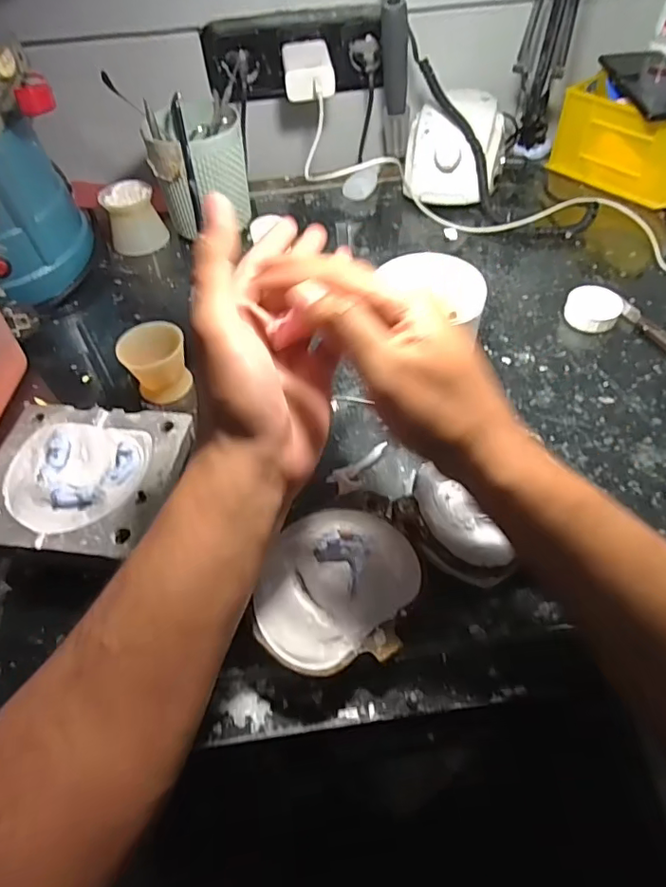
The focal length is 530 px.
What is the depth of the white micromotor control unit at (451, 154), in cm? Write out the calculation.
Edges: (454, 89), (454, 207)
Real size: about 13.6 cm
Apparent size = 207 - 89 = 118 px
Distance from the camera = focal length * real size / apparent size = 530 * 13.6 / 118 = 61.1 cm
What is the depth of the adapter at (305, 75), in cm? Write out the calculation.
Edges: (308, 39), (308, 102)
Real size: about 6.8 cm
Apparent size = 102 - 39 = 63 px
Distance from the camera = focal length * real size / apparent size = 530 * 6.8 / 63 = 57.2 cm
